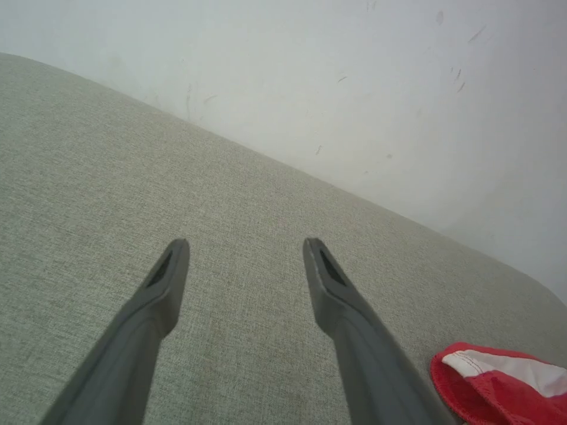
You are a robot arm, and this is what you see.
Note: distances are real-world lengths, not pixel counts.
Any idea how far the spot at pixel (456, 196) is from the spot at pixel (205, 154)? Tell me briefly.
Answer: Somewhere around 20.5 in.
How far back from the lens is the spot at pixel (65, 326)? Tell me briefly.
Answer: 6.1 in, roughly.
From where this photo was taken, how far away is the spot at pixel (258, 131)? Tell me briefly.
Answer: Somewhere near 21.8 in.
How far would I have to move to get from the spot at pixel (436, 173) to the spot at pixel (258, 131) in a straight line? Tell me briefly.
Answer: approx 13.9 in
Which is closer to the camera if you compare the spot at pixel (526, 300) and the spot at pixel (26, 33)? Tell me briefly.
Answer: The spot at pixel (526, 300).
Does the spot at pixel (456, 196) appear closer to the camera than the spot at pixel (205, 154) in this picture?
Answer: no
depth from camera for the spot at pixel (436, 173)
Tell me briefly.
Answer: Roughly 23.1 in from the viewpoint.
